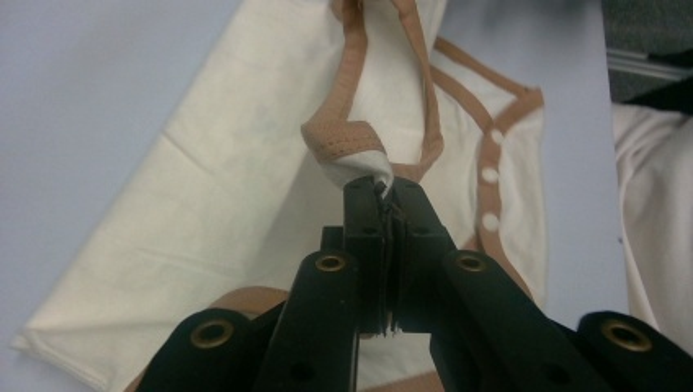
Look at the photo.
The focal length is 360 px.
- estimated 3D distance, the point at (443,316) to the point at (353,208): 34 mm
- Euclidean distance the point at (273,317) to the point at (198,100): 205 mm
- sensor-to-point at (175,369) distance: 52 mm
